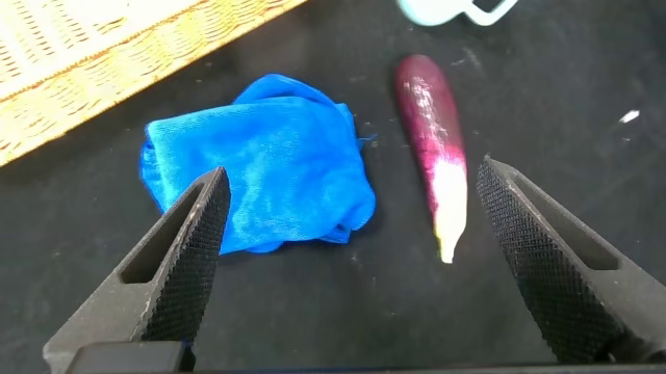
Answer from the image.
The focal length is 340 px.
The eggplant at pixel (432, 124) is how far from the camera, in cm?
About 26.5 cm.
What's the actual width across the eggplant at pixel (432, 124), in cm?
About 3.5 cm.
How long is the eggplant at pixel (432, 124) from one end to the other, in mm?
About 151 mm.
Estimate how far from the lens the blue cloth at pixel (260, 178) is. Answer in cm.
About 23.2 cm.
